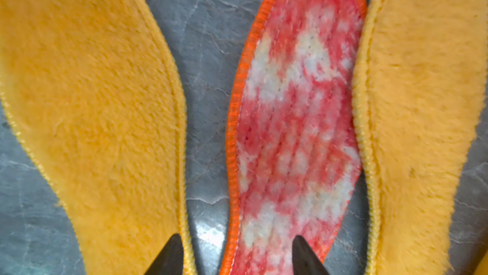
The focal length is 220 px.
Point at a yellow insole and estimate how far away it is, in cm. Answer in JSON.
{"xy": [85, 73], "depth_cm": 9.7}
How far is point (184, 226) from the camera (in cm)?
10.9
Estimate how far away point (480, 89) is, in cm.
11.2
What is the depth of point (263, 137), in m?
0.106
